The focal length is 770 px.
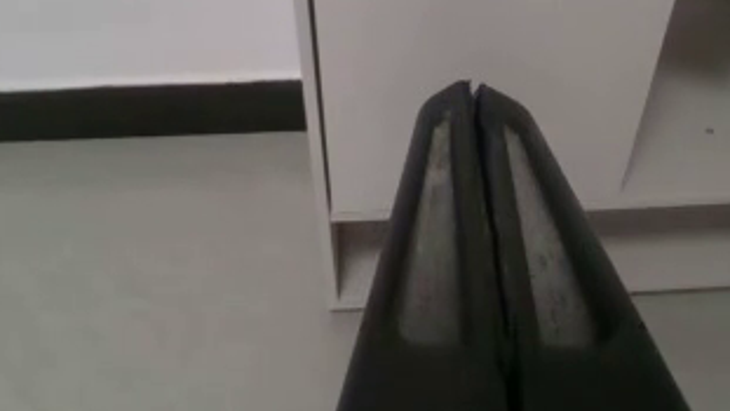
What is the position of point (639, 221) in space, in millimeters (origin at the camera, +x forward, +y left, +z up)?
(792, -286, -16)

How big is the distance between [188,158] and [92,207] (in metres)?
0.114

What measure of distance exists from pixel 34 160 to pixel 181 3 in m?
0.258

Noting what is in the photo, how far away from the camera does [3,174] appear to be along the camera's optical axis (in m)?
0.876

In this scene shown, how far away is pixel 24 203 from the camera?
2.792ft

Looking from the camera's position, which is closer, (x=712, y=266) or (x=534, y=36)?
(x=534, y=36)

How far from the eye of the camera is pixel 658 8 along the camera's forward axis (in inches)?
19.80

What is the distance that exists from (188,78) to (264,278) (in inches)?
9.67

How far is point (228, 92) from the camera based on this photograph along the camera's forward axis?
0.868 metres

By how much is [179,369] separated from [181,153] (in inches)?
10.53

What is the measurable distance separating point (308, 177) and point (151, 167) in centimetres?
17.6

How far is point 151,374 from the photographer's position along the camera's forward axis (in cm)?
72.0

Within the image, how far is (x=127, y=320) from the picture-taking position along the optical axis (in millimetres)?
757

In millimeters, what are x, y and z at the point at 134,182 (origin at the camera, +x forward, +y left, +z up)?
(864, 251, 28)

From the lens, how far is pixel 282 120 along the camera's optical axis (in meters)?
0.897

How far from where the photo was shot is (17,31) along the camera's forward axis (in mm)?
811

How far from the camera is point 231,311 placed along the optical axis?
75.9 centimetres

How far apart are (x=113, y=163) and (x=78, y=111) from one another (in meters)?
0.070

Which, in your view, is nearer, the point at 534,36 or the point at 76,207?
the point at 534,36

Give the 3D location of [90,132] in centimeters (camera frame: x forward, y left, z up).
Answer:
(89.7, 31.2, 8.5)
